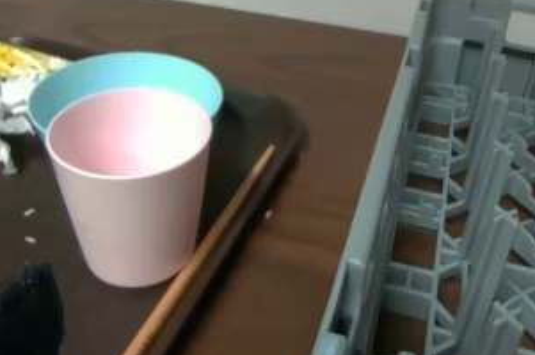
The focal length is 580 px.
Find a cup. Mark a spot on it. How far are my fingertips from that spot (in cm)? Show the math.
Where the fingertips would meet: pixel (331, 310), depth ~ 9.5 cm
Cup: pixel (130, 135), depth ~ 30.4 cm
Forward = object depth - fingertip depth = 30.4 - 9.5 = 20.9 cm
Right of the fingertips ~ -10.6 cm
Down from the fingertips ~ -1.5 cm
Straight-line distance = sqrt(forward**2 + right**2 + down**2) = sqrt(20.9**2 + (-10.6)**2 + (-1.5)**2) = 23.5 cm
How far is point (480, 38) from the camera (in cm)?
47.8
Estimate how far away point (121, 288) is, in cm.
29.2
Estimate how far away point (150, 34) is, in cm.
56.5
